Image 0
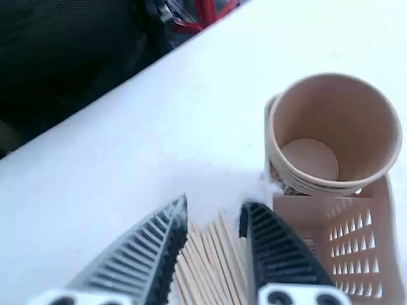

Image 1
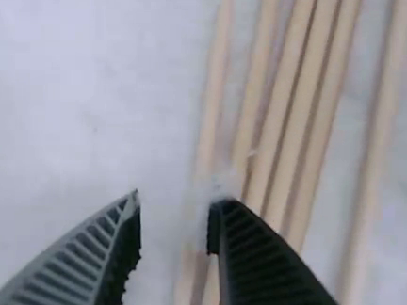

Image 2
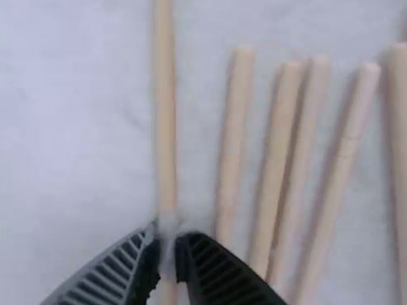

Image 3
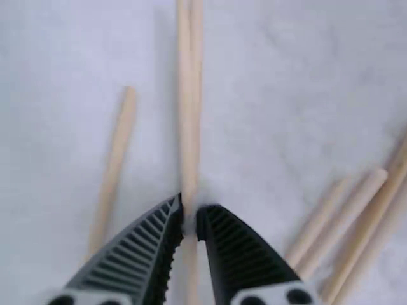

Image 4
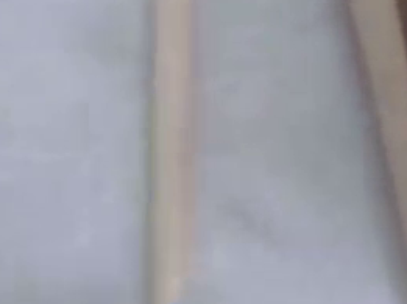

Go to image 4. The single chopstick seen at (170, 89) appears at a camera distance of 13.6 cm.
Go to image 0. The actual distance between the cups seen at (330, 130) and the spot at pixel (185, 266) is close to 20.2 cm.
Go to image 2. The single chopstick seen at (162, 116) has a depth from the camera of 13.3 cm.
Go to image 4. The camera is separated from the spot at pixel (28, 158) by 13.8 cm.
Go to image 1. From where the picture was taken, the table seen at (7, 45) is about 15.8 cm away.
